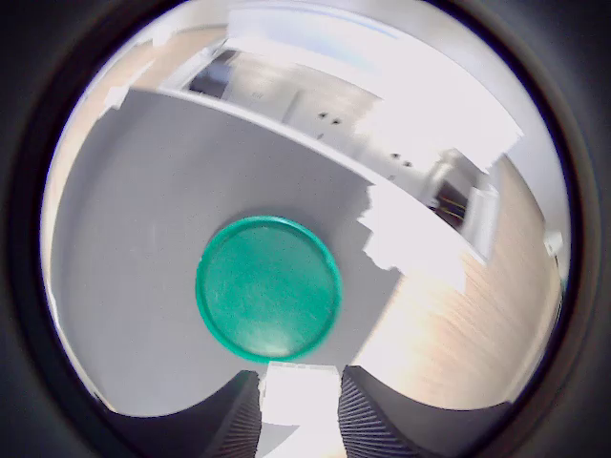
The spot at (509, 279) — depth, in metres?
About 0.169 m

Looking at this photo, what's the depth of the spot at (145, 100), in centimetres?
About 17.2 cm

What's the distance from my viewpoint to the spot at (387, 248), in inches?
About 6.4 in

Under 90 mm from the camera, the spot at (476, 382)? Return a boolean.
False

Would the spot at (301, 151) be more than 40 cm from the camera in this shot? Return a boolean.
False

